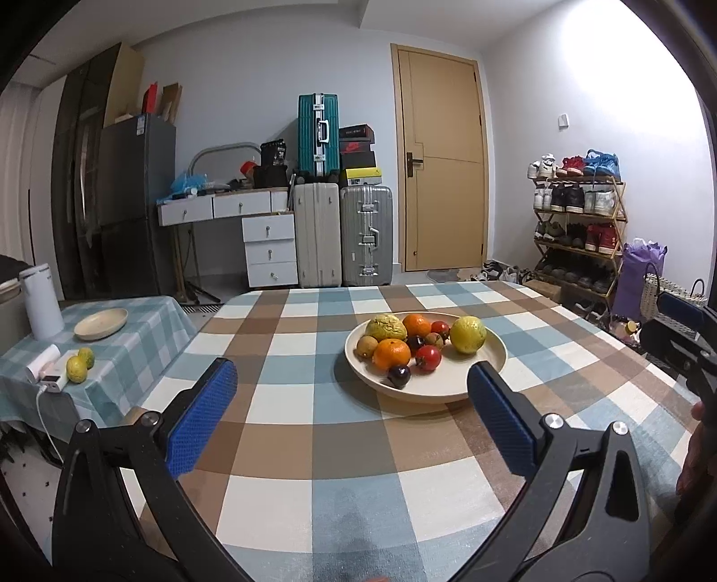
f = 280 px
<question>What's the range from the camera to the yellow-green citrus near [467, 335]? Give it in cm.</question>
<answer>31.1 centimeters.</answer>
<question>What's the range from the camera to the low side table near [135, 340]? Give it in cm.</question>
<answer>53.4 centimeters.</answer>
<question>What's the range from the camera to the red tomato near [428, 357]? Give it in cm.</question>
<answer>29.0 centimeters.</answer>
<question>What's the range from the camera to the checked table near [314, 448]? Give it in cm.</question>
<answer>20.1 centimeters.</answer>
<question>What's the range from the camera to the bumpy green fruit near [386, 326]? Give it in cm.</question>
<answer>33.8 centimeters.</answer>
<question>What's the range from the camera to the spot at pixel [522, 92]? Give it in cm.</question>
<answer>165.8 centimeters.</answer>
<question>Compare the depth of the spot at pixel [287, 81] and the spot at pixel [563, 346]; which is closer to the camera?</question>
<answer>The spot at pixel [563, 346].</answer>
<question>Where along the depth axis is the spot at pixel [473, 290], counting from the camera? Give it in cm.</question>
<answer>58.9 centimeters.</answer>
